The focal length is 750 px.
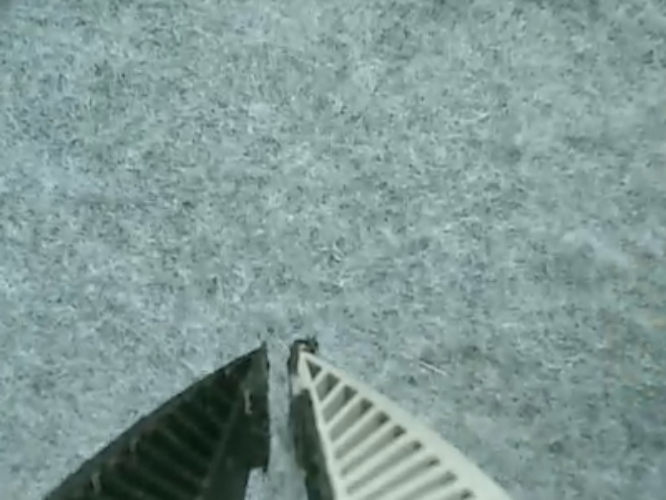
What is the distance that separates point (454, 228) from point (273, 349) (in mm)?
52

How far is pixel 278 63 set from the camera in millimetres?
185

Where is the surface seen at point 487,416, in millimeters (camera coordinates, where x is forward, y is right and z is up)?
(177, 36, -39)

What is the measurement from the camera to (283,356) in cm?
17.8

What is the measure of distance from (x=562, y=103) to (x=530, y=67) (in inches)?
0.45

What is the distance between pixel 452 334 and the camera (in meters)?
0.178

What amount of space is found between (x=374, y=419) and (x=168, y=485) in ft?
0.105

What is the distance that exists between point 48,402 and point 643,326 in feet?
0.469

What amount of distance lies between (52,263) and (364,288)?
0.255 ft

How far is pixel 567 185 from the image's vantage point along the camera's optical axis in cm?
18.0

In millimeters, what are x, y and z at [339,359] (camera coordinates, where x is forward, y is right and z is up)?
(177, 2, -26)

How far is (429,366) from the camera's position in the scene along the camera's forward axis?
17.8 cm

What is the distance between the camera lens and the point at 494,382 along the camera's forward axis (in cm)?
17.7

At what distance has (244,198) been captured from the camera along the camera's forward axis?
183mm

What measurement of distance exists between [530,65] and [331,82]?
0.156ft

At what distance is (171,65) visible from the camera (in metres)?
0.186

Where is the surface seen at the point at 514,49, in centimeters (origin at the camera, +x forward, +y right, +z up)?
(18.3, 4.3, 4.8)

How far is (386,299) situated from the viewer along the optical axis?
0.587 feet
